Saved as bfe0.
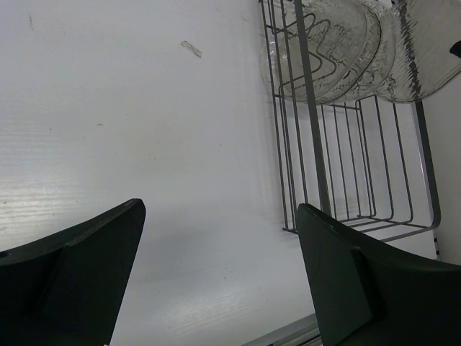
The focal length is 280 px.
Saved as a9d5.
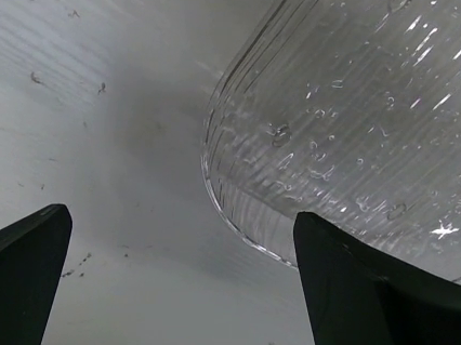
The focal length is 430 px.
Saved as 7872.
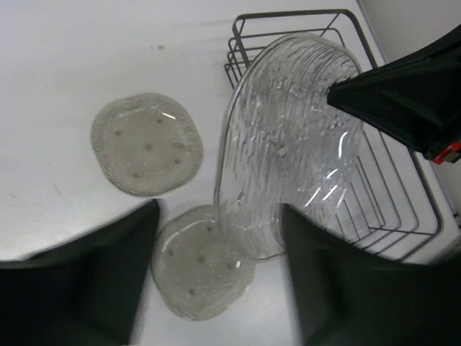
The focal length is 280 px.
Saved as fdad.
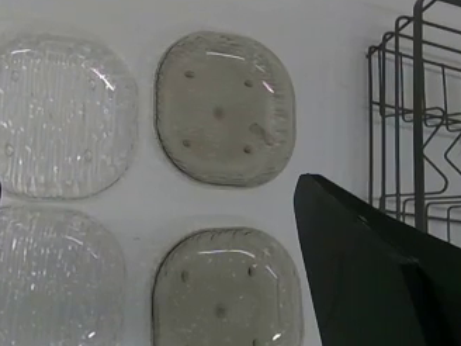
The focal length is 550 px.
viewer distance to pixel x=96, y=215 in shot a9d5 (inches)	7.6
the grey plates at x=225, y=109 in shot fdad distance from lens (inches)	20.6
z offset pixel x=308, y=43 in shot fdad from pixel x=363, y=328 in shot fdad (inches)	18.6
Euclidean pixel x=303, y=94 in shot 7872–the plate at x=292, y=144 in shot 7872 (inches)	1.4
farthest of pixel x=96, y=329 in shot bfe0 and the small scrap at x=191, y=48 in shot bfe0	small scrap at x=191, y=48 in shot bfe0
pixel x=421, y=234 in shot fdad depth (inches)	4.0
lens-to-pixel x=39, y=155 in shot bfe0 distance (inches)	10.4
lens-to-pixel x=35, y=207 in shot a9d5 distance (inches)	7.5
